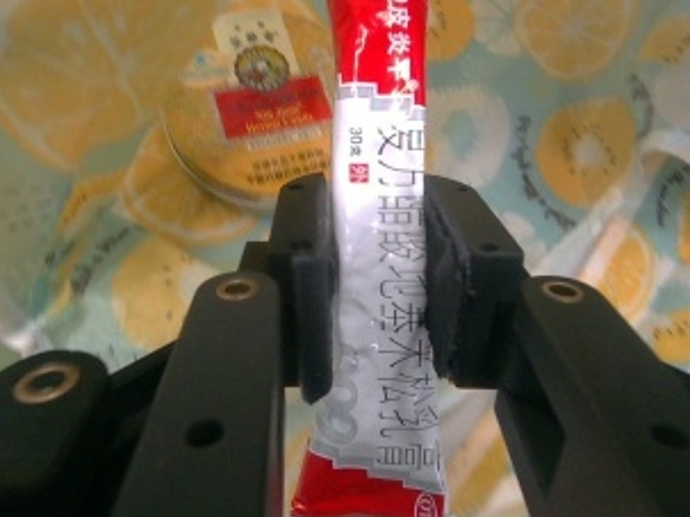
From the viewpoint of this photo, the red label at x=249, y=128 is 15.8 cm away.
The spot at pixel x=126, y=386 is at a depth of 6.9 cm.
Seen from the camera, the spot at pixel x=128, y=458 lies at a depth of 6.4 cm.
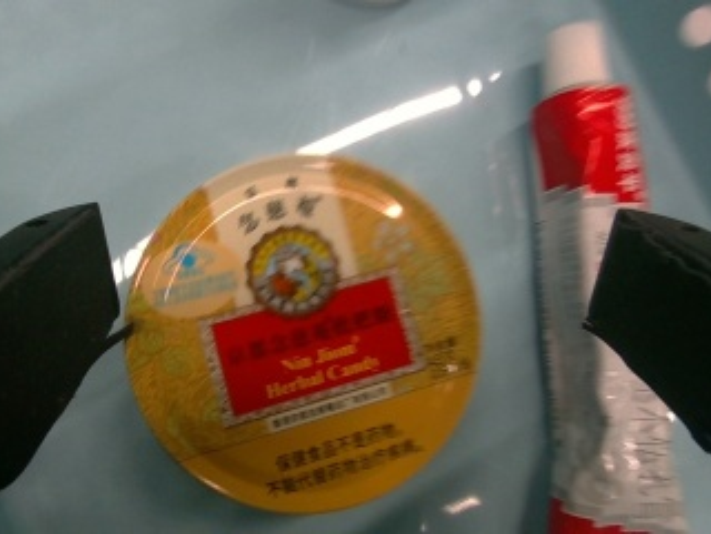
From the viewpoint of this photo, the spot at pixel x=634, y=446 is 10.9 cm away.
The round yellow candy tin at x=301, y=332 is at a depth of 9.4 cm.
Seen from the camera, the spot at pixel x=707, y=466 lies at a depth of 13.1 cm.
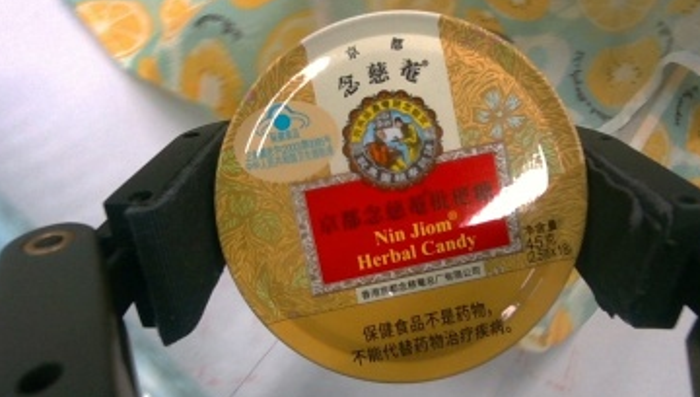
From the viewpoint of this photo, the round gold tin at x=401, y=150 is 7.0 cm away.
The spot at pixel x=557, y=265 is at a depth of 7.1 cm.
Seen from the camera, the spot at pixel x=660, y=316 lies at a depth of 6.5 cm.
